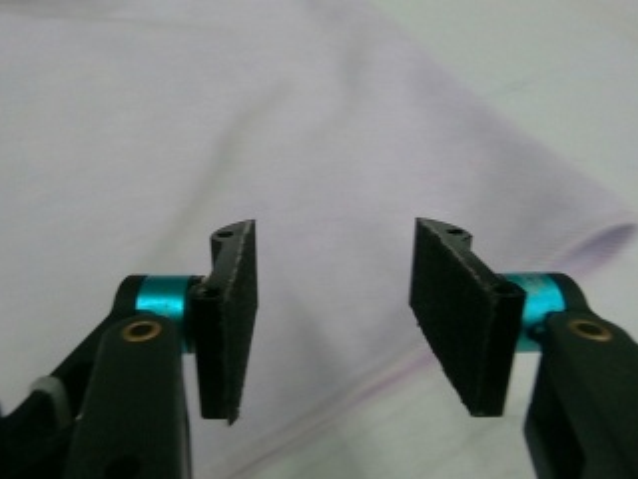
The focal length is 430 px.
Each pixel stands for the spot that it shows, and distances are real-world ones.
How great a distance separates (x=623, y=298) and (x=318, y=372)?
128 millimetres

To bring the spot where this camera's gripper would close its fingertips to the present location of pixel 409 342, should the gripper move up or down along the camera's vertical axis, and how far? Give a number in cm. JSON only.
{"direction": "down", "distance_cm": 3.3}

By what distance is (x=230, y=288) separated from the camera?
0.246 feet

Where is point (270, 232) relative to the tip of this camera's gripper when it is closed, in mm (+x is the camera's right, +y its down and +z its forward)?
(-23, -9, 80)

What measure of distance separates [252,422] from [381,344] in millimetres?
55

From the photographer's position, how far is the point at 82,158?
213mm

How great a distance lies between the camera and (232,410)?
0.078m

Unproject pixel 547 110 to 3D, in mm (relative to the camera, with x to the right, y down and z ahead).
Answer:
(125, -71, 245)

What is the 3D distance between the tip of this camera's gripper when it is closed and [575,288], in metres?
0.055

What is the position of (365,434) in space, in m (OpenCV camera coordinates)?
(0.016, 0.066, 0.148)

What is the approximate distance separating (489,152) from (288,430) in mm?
165

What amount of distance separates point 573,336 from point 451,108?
19.7 cm

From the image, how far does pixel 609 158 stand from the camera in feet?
0.746

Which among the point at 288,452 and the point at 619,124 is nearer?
the point at 288,452

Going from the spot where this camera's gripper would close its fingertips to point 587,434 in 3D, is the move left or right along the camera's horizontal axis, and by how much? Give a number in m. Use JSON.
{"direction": "right", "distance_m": 0.032}

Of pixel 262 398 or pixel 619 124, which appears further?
pixel 619 124

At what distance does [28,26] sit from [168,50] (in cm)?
10.4

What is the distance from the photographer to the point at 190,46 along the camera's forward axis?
26.8 centimetres

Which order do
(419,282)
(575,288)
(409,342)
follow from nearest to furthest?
(575,288) → (419,282) → (409,342)

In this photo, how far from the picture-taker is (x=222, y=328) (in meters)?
0.072

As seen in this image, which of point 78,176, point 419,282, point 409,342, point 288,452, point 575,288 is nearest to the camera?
point 575,288

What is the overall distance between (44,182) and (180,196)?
0.069 meters

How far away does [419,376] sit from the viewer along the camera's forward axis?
6.32 inches

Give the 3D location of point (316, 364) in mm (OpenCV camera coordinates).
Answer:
(-1, 46, 161)

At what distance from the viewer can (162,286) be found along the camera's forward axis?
0.257 ft

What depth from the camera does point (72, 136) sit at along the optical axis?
22.1cm

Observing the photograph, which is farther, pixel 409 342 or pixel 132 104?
pixel 132 104
